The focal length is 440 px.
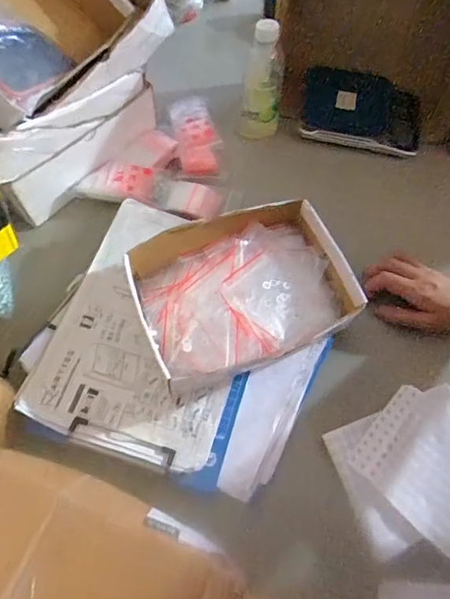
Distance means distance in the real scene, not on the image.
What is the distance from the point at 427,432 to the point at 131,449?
319 millimetres

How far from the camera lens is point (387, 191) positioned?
690mm

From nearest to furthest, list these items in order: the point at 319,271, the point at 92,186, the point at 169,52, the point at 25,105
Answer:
the point at 25,105 < the point at 319,271 < the point at 92,186 < the point at 169,52

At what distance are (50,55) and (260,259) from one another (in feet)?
1.143

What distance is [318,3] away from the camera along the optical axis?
588 mm

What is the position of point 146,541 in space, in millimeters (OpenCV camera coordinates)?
(-61, 189, 351)

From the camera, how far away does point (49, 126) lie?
1.783 ft

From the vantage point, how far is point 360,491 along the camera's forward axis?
455 mm

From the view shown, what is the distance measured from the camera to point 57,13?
58.7 centimetres

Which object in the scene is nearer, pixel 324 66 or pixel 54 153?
pixel 54 153

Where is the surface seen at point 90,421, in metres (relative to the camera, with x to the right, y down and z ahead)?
(-0.142, 0.129, 0.477)

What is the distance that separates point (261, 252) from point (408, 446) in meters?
0.273

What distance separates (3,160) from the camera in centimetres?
52.6

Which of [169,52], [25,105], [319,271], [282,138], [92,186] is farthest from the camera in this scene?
[169,52]

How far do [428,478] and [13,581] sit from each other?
15.09 inches

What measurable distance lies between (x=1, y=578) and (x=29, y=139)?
17.72 inches

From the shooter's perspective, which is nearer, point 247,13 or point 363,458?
point 363,458

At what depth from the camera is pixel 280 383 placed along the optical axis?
509 mm

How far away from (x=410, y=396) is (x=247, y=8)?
84.1 cm

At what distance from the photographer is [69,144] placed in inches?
23.05

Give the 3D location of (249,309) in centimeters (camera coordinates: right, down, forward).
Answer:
(2.8, 1.2, 50.6)

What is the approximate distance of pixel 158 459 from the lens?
18.25 inches

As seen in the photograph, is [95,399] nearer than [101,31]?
Yes
